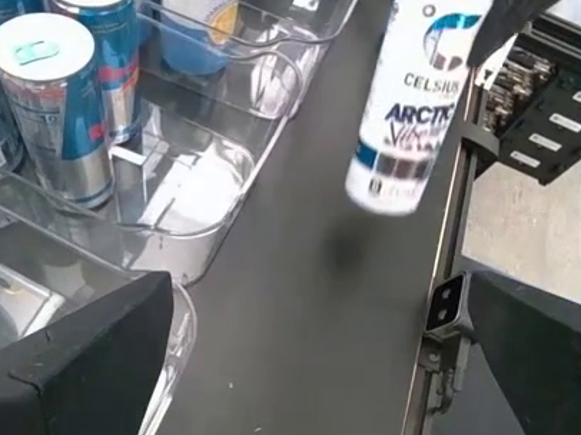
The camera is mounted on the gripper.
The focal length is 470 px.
Looking down the gripper's axis, the fingertips are behind the can at pixel (395, 168) by 7.9 in.
The left-right offset of the can at pixel (395, 168) with respect to the end effector is 2.6 in right.
